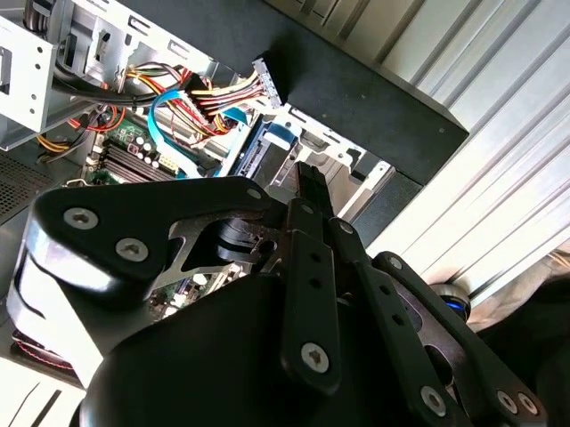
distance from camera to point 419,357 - 7.7 cm.
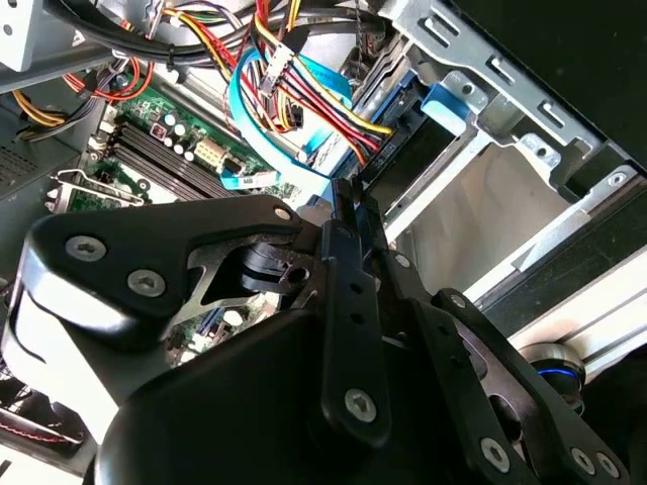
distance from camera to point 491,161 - 26.1 cm.
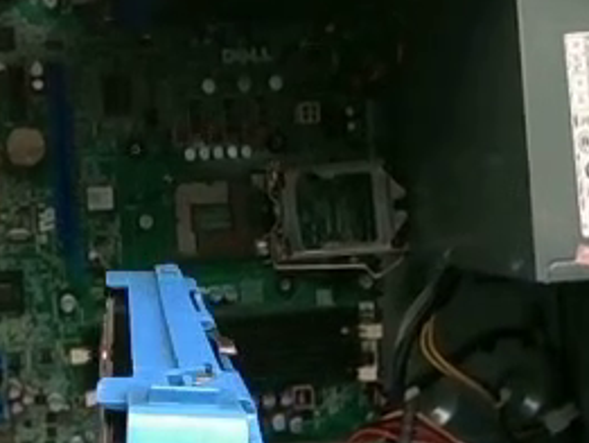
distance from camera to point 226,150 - 46.1 cm.
